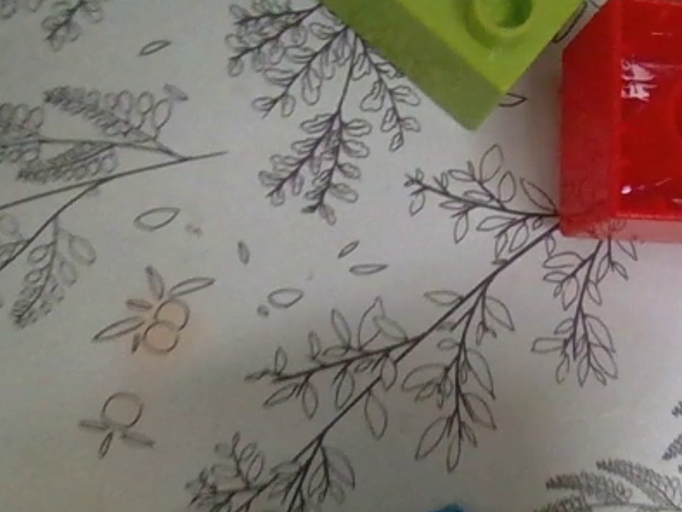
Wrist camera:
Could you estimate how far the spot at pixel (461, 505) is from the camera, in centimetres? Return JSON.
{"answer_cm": 10.6}
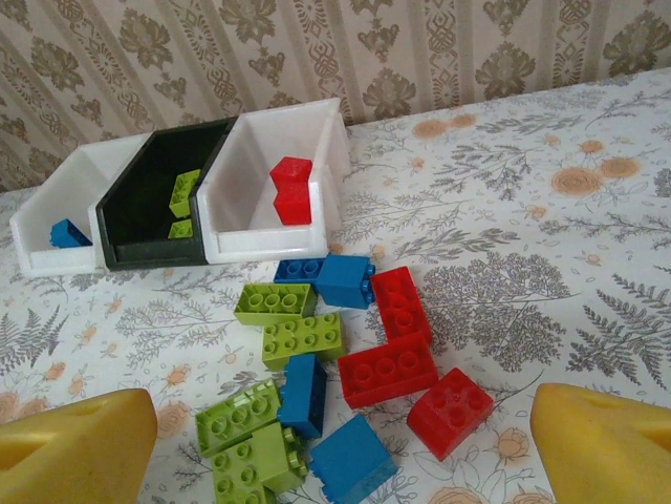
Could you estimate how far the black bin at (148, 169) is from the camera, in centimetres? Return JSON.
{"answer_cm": 47.8}
